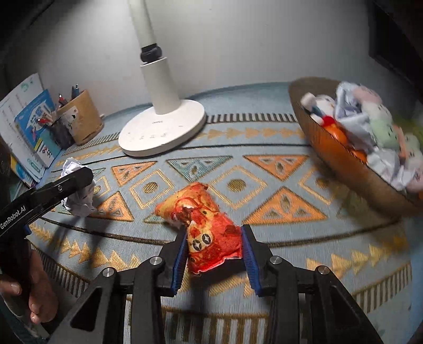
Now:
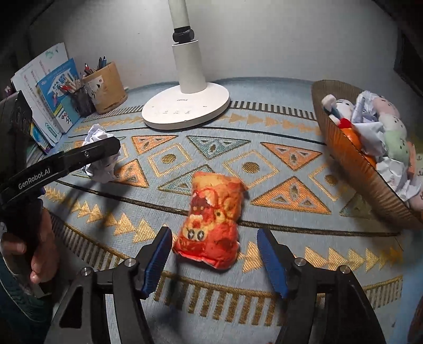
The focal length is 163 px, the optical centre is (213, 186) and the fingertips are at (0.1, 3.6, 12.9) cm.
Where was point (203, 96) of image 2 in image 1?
[178, 115]
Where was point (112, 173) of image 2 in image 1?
[90, 206]
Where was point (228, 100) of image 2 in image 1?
[204, 116]
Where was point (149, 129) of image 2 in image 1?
[127, 157]
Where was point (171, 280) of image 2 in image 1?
[173, 314]
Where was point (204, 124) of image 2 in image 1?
[182, 145]
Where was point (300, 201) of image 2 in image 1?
[293, 212]
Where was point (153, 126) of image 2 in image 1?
[131, 154]
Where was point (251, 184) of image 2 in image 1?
[239, 203]
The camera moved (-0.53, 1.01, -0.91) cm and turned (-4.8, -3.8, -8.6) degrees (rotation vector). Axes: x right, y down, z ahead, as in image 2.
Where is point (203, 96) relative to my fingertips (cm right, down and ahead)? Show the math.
Match in image 1: (178, 115)
Lens distortion: too large to triangulate
Estimated depth ≈ 25.4 cm
Right of the camera ≈ -1.7 cm
Down from the camera ≈ -15.8 cm
From the fingertips = (right, down, depth) − fingertips = (-1.7, -15.8, 25.4) − (0.1, 3.6, 12.9) = (-1.8, -19.4, 12.5) cm
Would closing now pinch that exact spot? no
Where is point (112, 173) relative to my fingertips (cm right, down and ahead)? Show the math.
Match in image 1: (90, 206)
Lens distortion: too large to triangulate
Estimated depth ≈ 15.1 cm
Right of the camera ≈ -10.9 cm
Down from the camera ≈ -1.4 cm
From the fingertips = (right, down, depth) − fingertips = (-10.9, -1.4, 15.1) − (0.1, 3.6, 12.9) = (-11.0, -5.0, 2.2) cm
Would closing now pinch that exact spot? no
